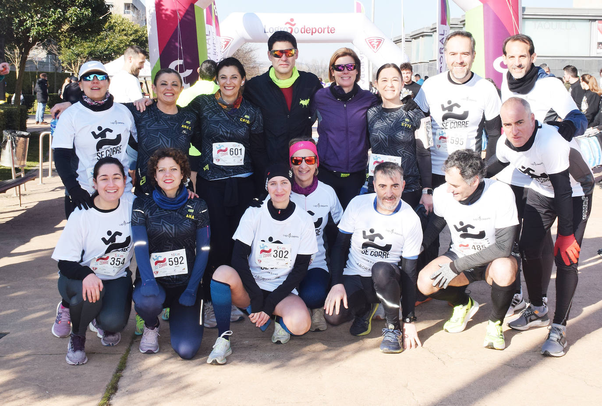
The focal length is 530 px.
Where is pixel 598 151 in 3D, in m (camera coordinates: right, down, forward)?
(3.27, -0.56, 5.82)

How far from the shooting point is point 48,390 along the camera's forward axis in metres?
2.80

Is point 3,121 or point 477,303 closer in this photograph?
point 477,303

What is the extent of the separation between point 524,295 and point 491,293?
1.10 m

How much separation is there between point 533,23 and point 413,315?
2817 centimetres

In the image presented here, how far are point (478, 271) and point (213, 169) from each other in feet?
6.50

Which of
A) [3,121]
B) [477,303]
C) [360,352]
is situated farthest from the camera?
[3,121]

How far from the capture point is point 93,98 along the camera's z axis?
11.9 feet

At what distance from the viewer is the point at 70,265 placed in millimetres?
3240

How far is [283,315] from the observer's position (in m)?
3.42

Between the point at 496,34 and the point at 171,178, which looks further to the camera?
the point at 496,34

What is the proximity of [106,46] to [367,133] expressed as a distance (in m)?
32.8

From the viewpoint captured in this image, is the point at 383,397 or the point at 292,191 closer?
the point at 383,397

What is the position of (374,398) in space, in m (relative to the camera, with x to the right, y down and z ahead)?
(0.38, 1.02, 2.76)

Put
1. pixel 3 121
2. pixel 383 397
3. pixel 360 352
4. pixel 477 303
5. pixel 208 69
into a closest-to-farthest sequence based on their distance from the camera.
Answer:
pixel 383 397
pixel 360 352
pixel 477 303
pixel 208 69
pixel 3 121

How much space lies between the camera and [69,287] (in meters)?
3.27

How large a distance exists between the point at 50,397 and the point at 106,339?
2.24 feet

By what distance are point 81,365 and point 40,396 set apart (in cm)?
39

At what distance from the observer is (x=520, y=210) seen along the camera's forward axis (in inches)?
153

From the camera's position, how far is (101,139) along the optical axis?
3611mm

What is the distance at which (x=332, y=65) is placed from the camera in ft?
13.1

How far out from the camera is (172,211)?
11.2ft

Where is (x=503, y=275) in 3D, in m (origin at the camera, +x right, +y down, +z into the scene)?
(1.28, 0.46, 3.36)
